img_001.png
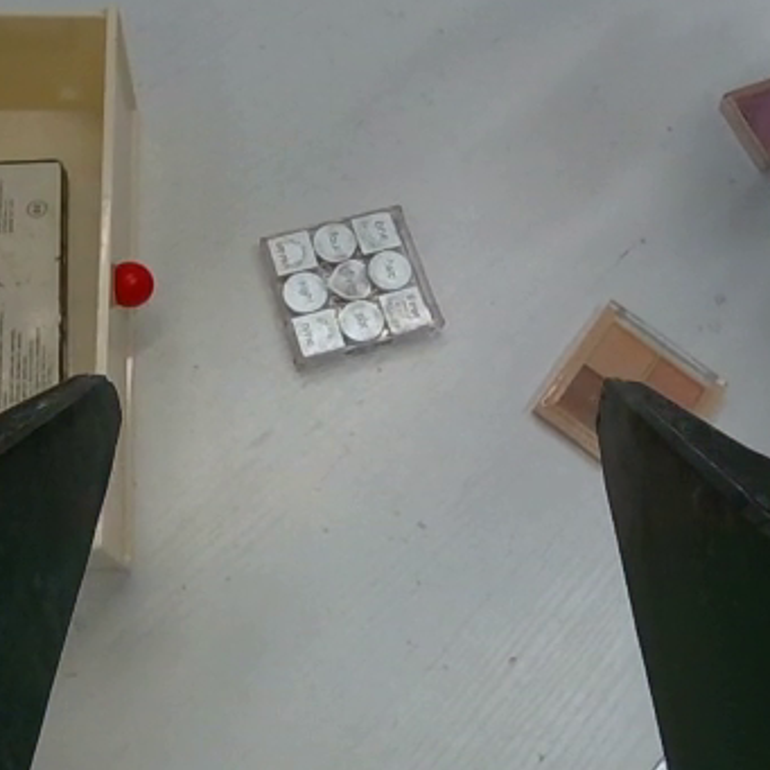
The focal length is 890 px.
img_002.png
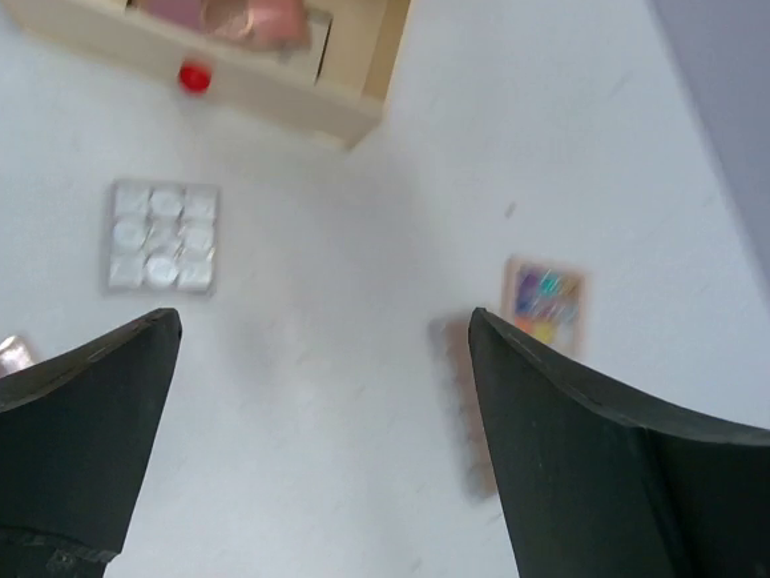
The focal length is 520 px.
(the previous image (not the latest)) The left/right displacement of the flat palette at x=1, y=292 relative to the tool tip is 16.4 centimetres left.
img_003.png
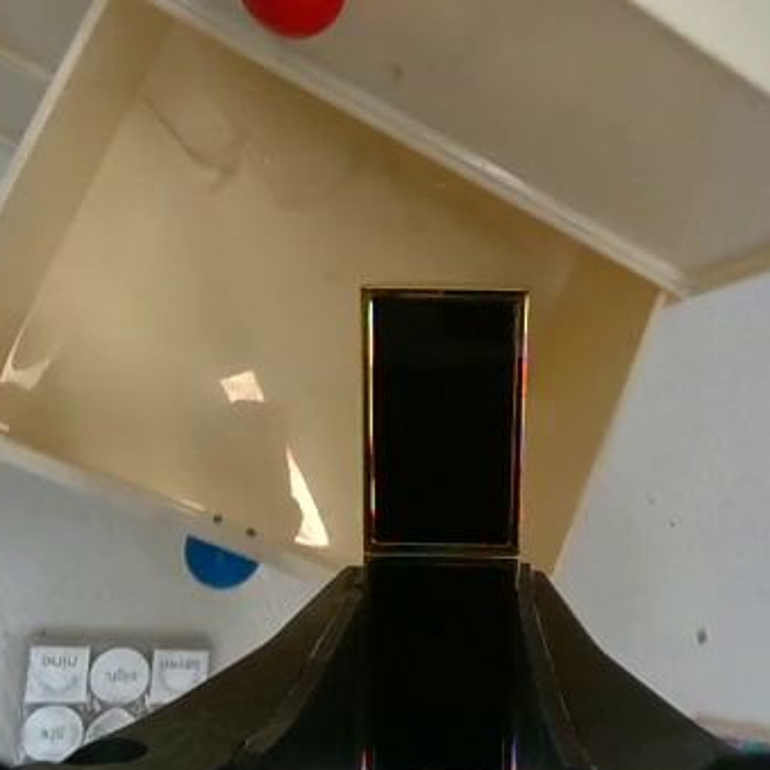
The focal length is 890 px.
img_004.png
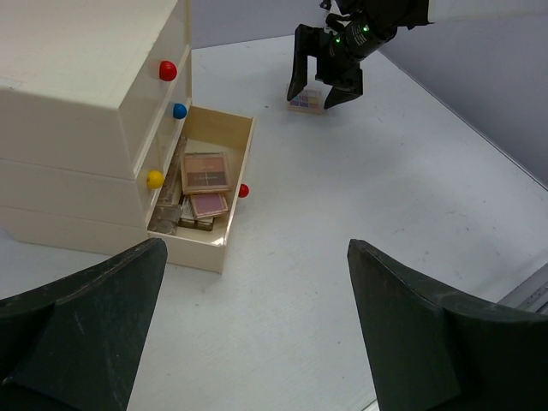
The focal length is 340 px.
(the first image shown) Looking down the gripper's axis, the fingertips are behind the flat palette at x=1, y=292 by 16.5 centimetres.
